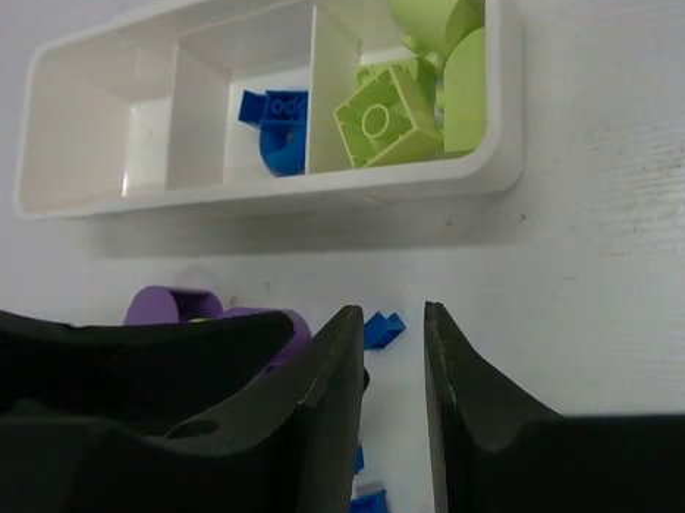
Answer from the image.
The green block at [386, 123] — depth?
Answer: The camera is separated from the green block at [386, 123] by 0.215 m.
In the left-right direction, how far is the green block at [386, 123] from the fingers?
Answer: Lining my fingers up with the green block at [386, 123] takes a sideways move of 0.004 m to the left.
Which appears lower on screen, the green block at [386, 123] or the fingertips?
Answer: In the photo, the fingertips appear lower than the green block at [386, 123].
